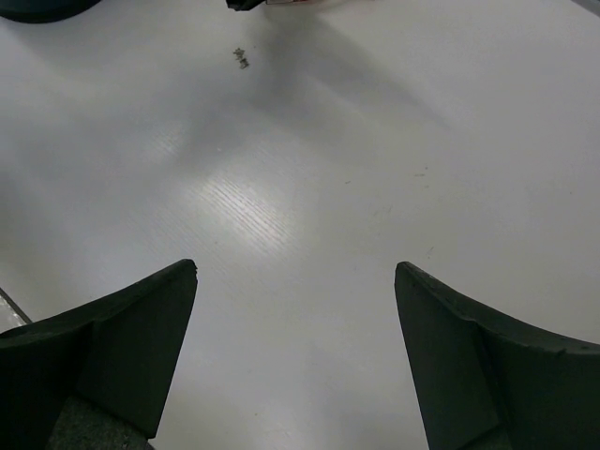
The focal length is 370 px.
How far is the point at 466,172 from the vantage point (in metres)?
0.41

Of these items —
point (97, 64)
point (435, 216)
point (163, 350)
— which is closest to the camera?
point (163, 350)

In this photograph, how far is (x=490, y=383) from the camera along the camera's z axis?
7.1 cm

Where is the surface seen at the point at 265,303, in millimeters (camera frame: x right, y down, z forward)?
(-45, 86, 392)

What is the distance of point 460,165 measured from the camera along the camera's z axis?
0.41 m

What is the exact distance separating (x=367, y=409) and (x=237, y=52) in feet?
1.42

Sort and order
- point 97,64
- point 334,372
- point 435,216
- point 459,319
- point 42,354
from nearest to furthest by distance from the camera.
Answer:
point 42,354, point 459,319, point 334,372, point 435,216, point 97,64

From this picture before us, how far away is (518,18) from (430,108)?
0.17 m

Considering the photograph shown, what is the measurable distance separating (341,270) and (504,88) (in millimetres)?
287

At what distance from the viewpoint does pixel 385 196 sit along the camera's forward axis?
0.41 m

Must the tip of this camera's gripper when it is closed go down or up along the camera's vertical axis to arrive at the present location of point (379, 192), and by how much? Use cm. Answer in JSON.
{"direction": "up", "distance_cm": 5.2}

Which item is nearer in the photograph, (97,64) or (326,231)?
(326,231)

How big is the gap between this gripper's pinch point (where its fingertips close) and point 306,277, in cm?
25.0

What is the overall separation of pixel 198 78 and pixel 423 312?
1.413 feet

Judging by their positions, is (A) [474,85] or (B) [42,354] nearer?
(B) [42,354]

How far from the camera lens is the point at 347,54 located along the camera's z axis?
44.6 centimetres

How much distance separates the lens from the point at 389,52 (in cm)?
44.4

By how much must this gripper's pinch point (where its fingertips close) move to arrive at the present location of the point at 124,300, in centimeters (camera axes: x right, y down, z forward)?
(-4.4, 0.2, -5.1)

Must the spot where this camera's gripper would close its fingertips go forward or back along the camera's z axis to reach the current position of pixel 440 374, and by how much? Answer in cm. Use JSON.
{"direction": "back", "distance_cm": 5.1}

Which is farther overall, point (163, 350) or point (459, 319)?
point (163, 350)

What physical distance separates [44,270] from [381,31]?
0.48m

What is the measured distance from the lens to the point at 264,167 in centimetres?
42.3

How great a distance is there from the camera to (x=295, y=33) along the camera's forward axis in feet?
1.49

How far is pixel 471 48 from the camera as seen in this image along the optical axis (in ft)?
1.44

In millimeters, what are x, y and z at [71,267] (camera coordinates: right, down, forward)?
(-266, 51, 410)

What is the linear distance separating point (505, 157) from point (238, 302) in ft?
1.10

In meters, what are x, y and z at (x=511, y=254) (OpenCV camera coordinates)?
(0.216, 0.034, 0.389)
